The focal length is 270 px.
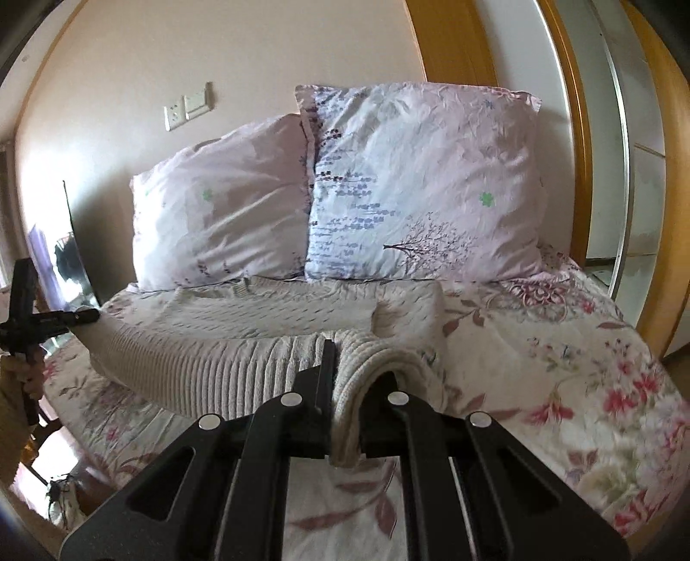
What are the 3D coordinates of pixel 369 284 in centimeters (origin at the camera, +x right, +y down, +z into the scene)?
(4.0, 0.7, 43.2)

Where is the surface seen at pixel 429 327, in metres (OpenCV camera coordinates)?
(0.096, 0.054, 0.290)

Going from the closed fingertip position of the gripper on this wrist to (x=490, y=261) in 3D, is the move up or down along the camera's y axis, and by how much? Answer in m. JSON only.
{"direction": "up", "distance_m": 0.064}

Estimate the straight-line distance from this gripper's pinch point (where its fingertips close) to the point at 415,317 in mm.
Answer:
204

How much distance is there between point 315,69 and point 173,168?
0.377 meters

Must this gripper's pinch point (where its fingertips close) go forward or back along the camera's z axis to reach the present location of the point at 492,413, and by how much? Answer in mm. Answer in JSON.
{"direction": "forward", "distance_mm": 56}

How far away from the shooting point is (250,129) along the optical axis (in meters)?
0.442

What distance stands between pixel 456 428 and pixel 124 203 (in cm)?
102.7

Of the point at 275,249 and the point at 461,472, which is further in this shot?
the point at 275,249

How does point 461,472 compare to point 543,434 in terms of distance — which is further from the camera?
point 543,434

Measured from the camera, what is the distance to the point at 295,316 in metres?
0.378

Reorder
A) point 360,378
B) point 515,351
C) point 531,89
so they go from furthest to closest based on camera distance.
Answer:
point 531,89 > point 515,351 > point 360,378

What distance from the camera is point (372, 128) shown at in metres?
0.417

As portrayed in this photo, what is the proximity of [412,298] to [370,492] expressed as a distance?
10.43 inches

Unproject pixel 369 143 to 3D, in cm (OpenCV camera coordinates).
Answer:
(4.4, -23.7, 42.0)

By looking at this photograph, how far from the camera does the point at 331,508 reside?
0.129 meters

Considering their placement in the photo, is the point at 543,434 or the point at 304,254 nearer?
the point at 543,434

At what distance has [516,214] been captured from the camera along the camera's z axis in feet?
1.172

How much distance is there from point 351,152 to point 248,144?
0.654 feet

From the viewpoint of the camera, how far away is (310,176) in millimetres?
470

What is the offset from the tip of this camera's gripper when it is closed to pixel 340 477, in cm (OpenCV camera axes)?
(-0.4, 10.5, 2.3)

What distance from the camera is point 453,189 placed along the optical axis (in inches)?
14.61

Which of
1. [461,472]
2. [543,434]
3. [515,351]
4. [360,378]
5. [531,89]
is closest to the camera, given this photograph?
[461,472]

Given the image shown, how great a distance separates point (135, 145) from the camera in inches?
21.91

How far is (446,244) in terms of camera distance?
1.244ft

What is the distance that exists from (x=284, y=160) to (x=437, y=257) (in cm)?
32.4

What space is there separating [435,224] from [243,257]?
13.88 inches
